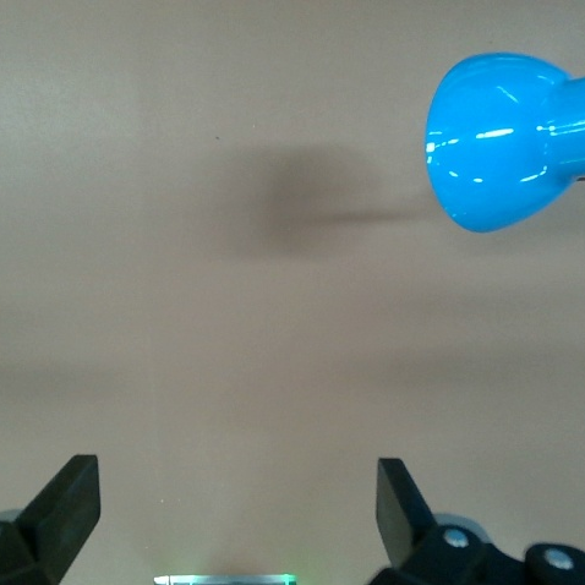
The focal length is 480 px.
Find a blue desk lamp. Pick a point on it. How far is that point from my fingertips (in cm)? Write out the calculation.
Where the fingertips would meet: at (242, 468), depth ≈ 16.4 cm
Blue desk lamp: at (517, 129), depth ≈ 27.1 cm
Forward = object depth − fingertip depth = 27.1 − 16.4 = 10.7 cm
Right of the fingertips ≈ 15.1 cm
Down from the fingertips ≈ -15.6 cm
Straight-line distance = √(forward² + right² + down²) = √(10.7² + 15.1² + (-15.6)²) = 24.2 cm
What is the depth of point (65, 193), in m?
0.53
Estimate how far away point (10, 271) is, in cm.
55.0
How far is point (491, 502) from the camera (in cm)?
63.4
